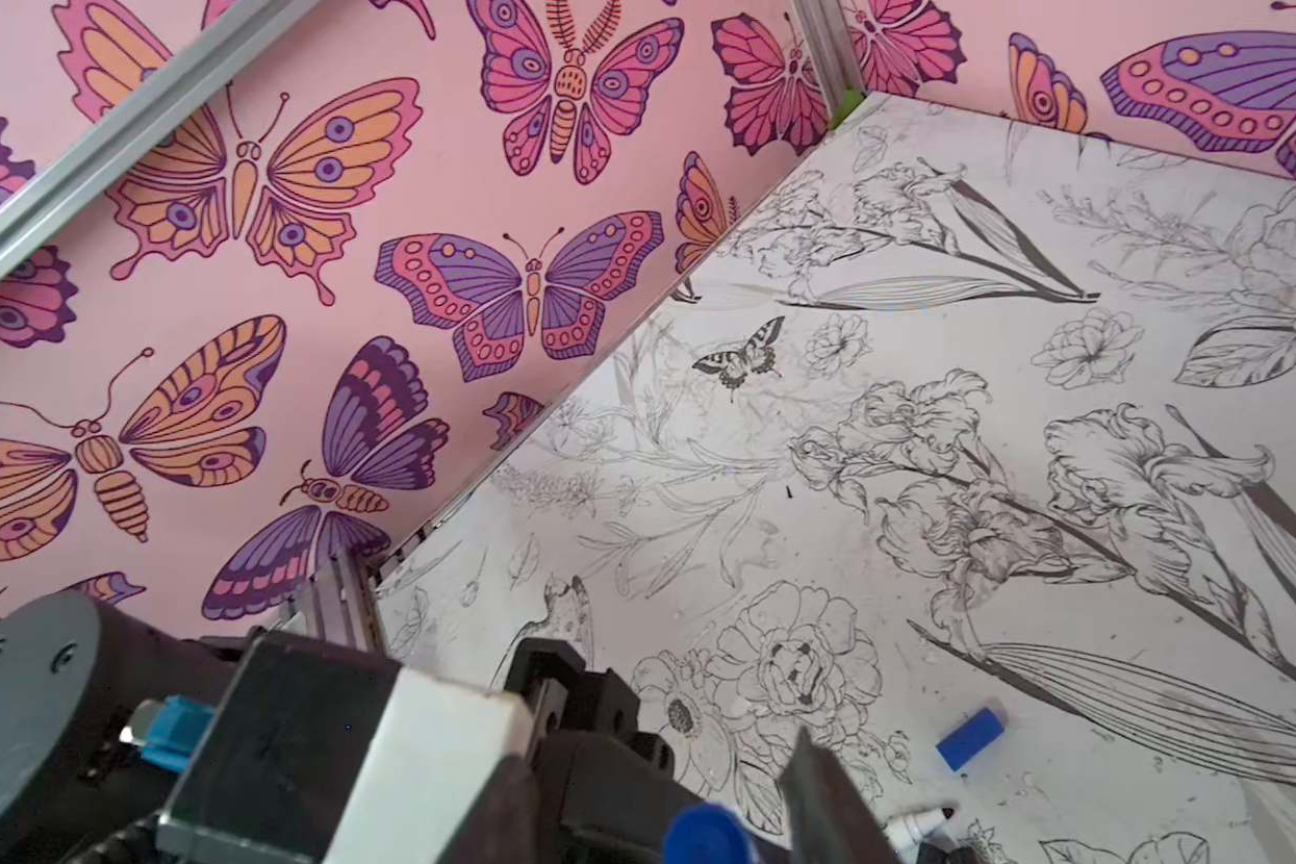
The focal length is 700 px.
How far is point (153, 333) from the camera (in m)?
0.580
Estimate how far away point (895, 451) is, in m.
0.493
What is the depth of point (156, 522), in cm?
64.2
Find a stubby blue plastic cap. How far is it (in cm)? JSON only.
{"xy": [708, 853], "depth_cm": 9.6}
